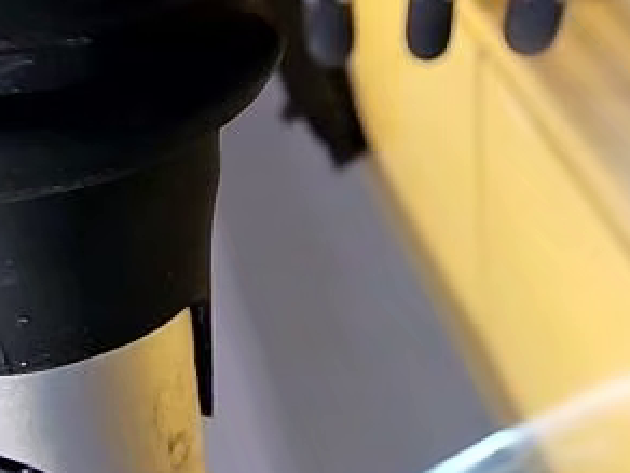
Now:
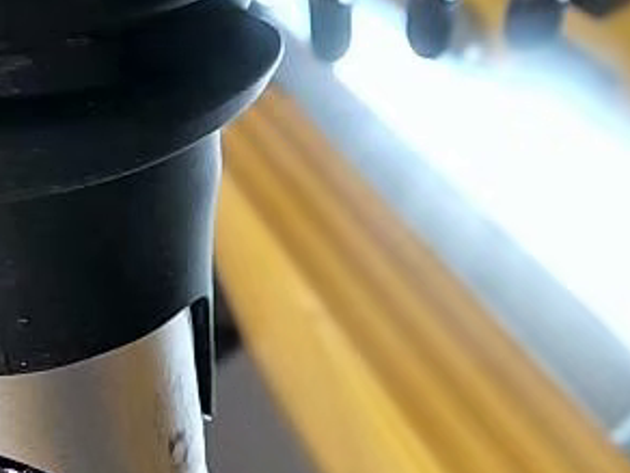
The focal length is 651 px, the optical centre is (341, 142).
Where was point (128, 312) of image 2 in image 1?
on the gripper
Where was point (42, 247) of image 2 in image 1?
on the gripper
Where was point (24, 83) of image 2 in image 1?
on the gripper
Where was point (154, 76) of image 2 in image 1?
on the gripper
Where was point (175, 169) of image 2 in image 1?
on the gripper
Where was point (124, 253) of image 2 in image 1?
on the gripper
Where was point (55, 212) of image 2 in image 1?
on the gripper
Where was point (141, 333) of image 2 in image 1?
on the gripper
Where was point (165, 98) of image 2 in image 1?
on the gripper
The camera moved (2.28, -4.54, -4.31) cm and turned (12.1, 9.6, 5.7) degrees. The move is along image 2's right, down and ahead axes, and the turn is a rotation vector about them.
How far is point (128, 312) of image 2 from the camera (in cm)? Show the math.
Same point in image 1: it moves with the camera, so can't triangulate
Estimated depth ~ 7.8 cm
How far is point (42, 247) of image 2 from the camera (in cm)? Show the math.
Same point in image 1: it moves with the camera, so can't triangulate
Estimated depth ~ 6.8 cm
